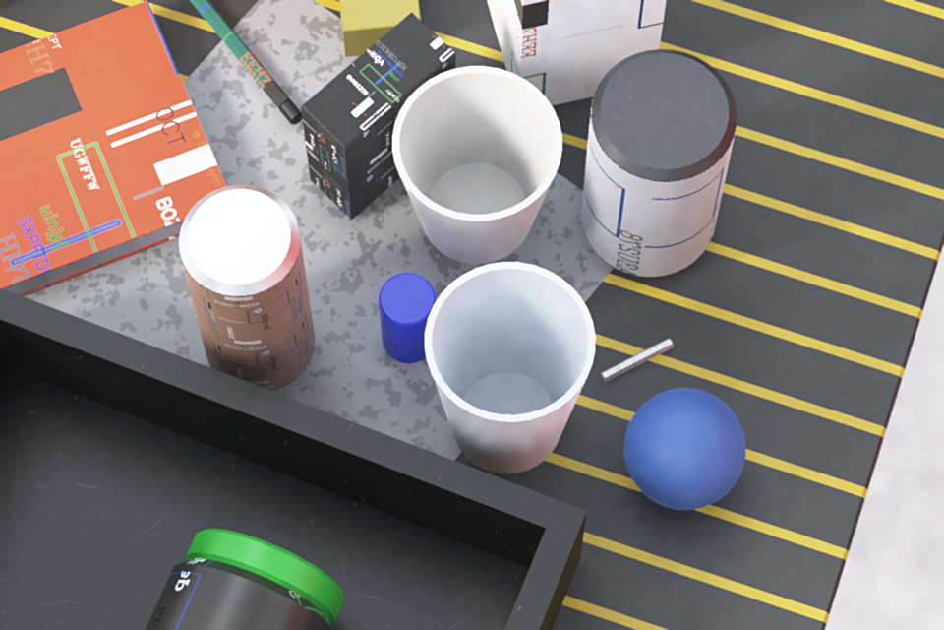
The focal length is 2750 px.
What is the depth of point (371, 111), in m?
1.282
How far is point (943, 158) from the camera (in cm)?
136.7
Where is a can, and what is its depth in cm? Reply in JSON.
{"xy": [249, 285], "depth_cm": 119.8}
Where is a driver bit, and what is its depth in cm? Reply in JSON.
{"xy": [636, 359], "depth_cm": 132.3}
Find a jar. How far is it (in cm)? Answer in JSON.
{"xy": [245, 588], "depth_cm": 120.1}
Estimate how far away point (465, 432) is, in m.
1.251
